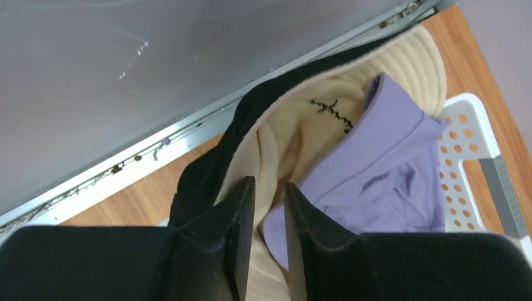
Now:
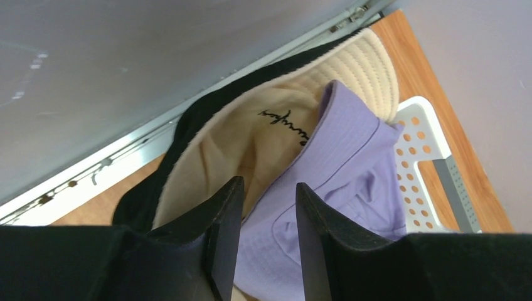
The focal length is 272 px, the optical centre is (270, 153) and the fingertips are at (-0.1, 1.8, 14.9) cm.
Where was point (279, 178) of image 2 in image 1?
[321, 163]
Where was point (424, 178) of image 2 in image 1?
[469, 178]
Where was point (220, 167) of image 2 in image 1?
[272, 150]
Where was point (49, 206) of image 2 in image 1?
[120, 175]
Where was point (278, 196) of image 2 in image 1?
[319, 180]
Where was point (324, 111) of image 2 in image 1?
[370, 103]
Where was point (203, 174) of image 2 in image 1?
[258, 155]
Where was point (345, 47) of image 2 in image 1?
[396, 44]
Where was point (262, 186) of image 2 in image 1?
[306, 168]
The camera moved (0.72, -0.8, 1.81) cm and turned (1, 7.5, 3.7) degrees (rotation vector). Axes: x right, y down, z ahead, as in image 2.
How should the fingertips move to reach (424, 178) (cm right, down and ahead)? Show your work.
In image 1: (469, 178)
Lens distortion: small
Without the rotation = (469, 178) rotated by (-1, -7.5, -3.7) degrees = (420, 170)
Disparity in y = 170 - 178 = -8 px, too small to triangulate
Depth ≈ 32.9 cm
Right of the camera ≈ 18.8 cm
Down from the camera ≈ 3.1 cm
Offset = (right, down, depth) - fingertips = (18.8, 3.1, 32.9) - (-0.1, 1.8, 14.9) = (18.9, 1.3, 18.0) cm
Between the fingers? no
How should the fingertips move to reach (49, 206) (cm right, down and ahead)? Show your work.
In image 1: (120, 175)
Lens distortion: small
Without the rotation = (120, 175) rotated by (-1, -7.5, -3.7) degrees = (71, 194)
Disparity in x = 71 - 49 = 22 px
Pixels from centre = 71 - 270 = -199 px
Depth = (focal length × move right - pixels from centre × move ahead) / disparity = (272 × 0.72 - (-199) × 1.81) / 22 = (195.84 - (-360.19)) / 22 = 556.03 / 22 = 25.3 cm
Right of the camera ≈ -20.9 cm
Down from the camera ≈ 5.1 cm
Offset = (right, down, depth) - fingertips = (-20.9, 5.1, 25.3) - (-0.1, 1.8, 14.9) = (-20.8, 3.3, 10.4) cm
Between the fingers? no
